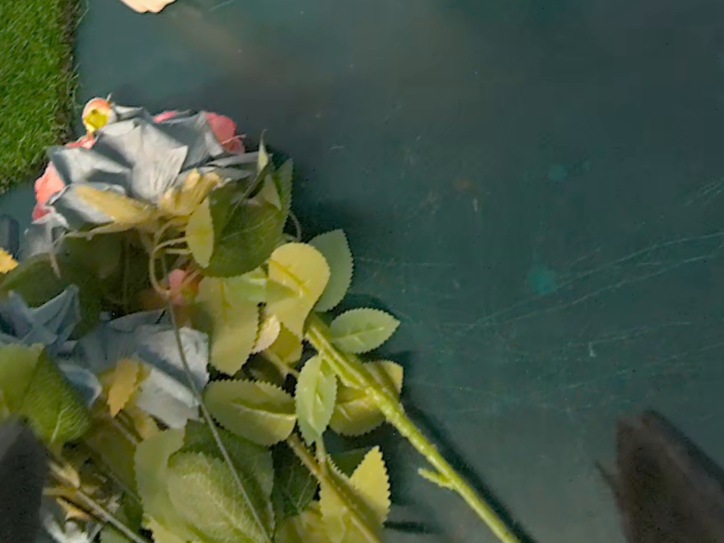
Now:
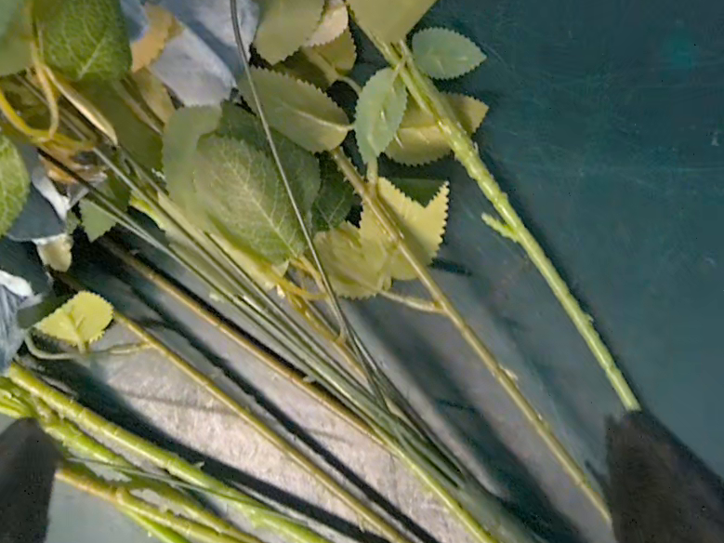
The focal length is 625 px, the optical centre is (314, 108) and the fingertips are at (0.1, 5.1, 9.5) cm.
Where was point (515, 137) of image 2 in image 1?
[436, 388]
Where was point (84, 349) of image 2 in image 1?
out of view
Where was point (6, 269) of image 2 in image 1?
out of view
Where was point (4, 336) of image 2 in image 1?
out of view
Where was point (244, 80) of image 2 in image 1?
[204, 397]
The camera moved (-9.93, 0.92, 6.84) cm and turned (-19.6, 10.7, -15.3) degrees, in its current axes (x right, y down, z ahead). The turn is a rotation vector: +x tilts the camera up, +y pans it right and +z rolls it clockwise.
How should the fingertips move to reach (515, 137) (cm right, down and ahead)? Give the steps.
Same point in image 1: (436, 388)
Lens distortion: small
With the camera's turn undone = (436, 388) rotated by (19.6, -10.7, 15.3) degrees = (269, 163)
Shift in x = 269 - 515 = -246 px
Pixels from centre = 269 - 314 = -45 px
Depth = (focal length * move right - pixels from centre * move ahead) / shift = (625 * (-9.93) - (-45) * 6.84) / (-246) = (-6206.25 - (-307.8)) / (-246) = -5898.45 / (-246) = 24.0 cm
Right of the camera = (x - centre x) * depth / focal length = (515 - 314) * 24.0 / 625 = 7.7 cm
Down from the camera = (y - centre y) * depth / focal length = (137 - 108) * 24.0 / 625 = 1.1 cm
From the fingertips = (right, down, depth) - fingertips = (7.7, 1.1, 24.0) - (0.1, 5.1, 9.5) = (7.6, -4.0, 14.5) cm
Would the fingertips close on that exact spot? no
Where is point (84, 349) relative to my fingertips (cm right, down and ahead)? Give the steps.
Same point in image 1: out of view, so can't triangulate
Depth: about 26.1 cm
Right of the camera: about -9.7 cm
Down from the camera: about 9.4 cm
From the fingertips = (right, down, depth) - fingertips = (-9.7, 9.4, 26.1) - (0.1, 5.1, 9.5) = (-9.8, 4.3, 16.6) cm
Would the fingertips close on that exact spot? no
